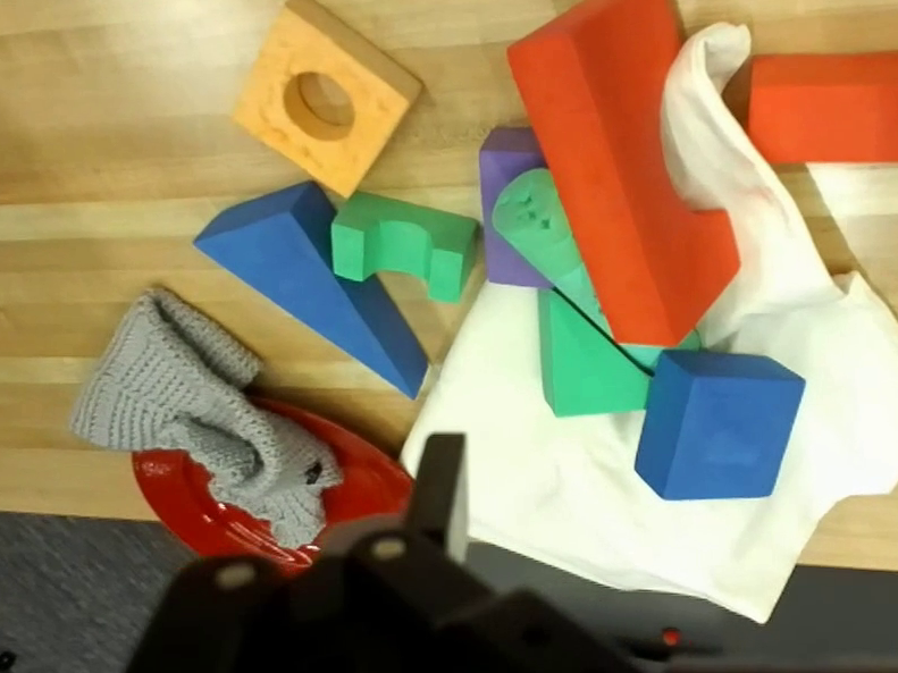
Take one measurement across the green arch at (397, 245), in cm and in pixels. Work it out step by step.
Actual span ≈ 8.2 cm
Endpoints: (330, 229), (472, 264)
Span in the image = √((472 − 330)² + (264 − 229)²) = 146 px
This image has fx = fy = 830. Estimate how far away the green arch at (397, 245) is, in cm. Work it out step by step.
Depth = focal length × actual span / span in the image = 830 × 8.2 / 146 = 46.6 cm
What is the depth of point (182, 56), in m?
0.458
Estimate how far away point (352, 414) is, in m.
0.633
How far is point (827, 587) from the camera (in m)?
2.367
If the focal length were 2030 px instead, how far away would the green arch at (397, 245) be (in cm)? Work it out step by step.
Depth = focal length × actual span / span in the image = 2030 × 8.2 / 146 = 114.0 cm
